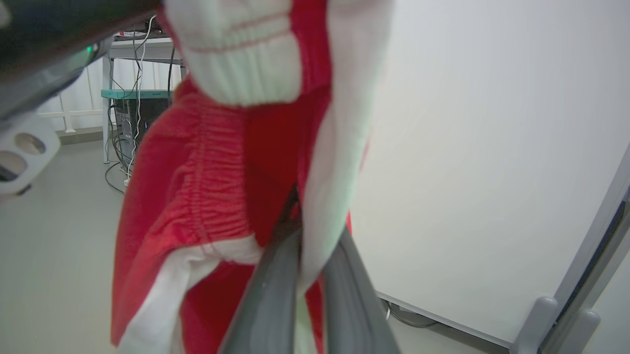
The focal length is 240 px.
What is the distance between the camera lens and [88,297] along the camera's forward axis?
679 millimetres

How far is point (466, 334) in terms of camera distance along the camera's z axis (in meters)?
0.681

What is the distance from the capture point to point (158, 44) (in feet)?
3.067

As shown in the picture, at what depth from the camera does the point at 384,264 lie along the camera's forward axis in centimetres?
67.7

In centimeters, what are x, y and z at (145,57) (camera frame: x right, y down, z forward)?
(-75.1, -53.8, 106.0)

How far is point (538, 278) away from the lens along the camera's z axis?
1.678ft

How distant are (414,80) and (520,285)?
52.9 cm

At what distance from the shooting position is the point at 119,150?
165.2cm

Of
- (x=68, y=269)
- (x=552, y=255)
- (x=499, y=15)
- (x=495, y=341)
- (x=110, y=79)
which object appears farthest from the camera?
(x=110, y=79)

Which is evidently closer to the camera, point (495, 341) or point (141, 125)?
point (495, 341)

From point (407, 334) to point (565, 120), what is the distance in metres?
0.640

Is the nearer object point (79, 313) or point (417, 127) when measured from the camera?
point (417, 127)

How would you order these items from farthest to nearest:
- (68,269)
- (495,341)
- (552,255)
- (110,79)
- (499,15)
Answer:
(110,79), (68,269), (495,341), (552,255), (499,15)

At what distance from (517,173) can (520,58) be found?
223 mm

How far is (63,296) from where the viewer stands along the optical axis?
671mm

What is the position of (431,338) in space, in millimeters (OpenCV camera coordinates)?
(338, 459, 662)

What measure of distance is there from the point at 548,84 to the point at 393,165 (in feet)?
1.066

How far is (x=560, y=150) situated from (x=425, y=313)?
51.4 centimetres

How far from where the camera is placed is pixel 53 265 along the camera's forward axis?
0.775 m

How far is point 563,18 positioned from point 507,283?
55.0 centimetres

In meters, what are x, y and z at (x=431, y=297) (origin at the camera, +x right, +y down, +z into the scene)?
(0.321, 0.327, 0.639)

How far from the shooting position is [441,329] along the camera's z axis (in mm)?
690

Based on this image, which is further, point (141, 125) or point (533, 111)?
point (141, 125)
